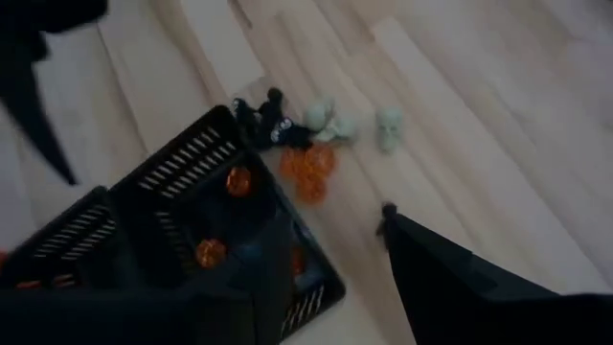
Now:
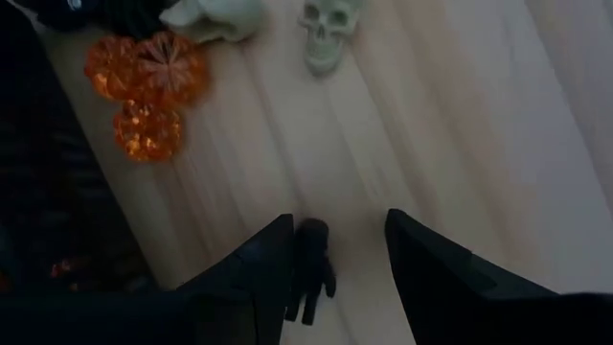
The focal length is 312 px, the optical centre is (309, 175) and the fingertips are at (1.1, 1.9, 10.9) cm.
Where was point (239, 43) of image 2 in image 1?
[349, 144]
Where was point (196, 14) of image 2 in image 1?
[333, 135]
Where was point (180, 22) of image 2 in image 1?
[325, 139]
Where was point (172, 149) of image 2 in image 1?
[322, 195]
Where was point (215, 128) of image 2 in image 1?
[340, 183]
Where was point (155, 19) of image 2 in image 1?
[310, 139]
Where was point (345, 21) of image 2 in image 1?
[396, 129]
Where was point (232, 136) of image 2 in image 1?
[349, 186]
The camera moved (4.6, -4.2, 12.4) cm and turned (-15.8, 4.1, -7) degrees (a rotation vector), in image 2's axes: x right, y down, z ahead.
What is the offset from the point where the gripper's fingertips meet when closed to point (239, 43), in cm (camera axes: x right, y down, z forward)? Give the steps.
Match in image 1: (349, 144)
Lens distortion: small
With the camera's turn undone = (349, 144) rotated by (15.8, -4.1, 7) degrees = (337, 57)
Disparity in x = 337 − 239 = 98 px
Pixels from centre = 337 − 309 = 28 px
Depth = (focal length × move right − pixels from centre × move ahead) ÷ disparity = (312 × 4.6 − 28 × 12.4) ÷ 98 = (1435.2 − 347.2) ÷ 98 = 1088 ÷ 98 = 11.1 cm
Right of the camera = (x − centre x) × depth ÷ focal length = (239 − 309) × 11.1 ÷ 312 = -2.5 cm
Down from the camera = (y − centre y) × depth ÷ focal length = (43 − 175) × 11.1 ÷ 312 = -4.7 cm
Offset = (right, down, depth) − fingertips = (-2.5, -4.7, 11.1) − (1.1, 1.9, 10.9) = (-3.6, -6.6, 0.2) cm
Between the fingers? no
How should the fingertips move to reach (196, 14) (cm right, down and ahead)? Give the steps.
Match in image 1: (333, 135)
Lens distortion: small
With the camera's turn undone = (333, 135) rotated by (15.8, -4.1, 7) degrees = (322, 45)
Disparity in x = 322 − 196 = 126 px
Pixels from centre = 322 − 309 = 13 px
Depth = (focal length × move right − pixels from centre × move ahead) ÷ disparity = (312 × 4.6 − 13 × 12.4) ÷ 126 = (1435.2 − 161.2) ÷ 126 = 1274 ÷ 126 = 10.1 cm
Right of the camera = (x − centre x) × depth ÷ focal length = (196 − 309) × 10.1 ÷ 312 = -3.7 cm
Down from the camera = (y − centre y) × depth ÷ focal length = (14 − 175) × 10.1 ÷ 312 = -5.2 cm
Offset = (right, down, depth) − fingertips = (-3.7, -5.2, 10.1) − (1.1, 1.9, 10.9) = (-4.8, -7.1, -0.8) cm
Between the fingers? no
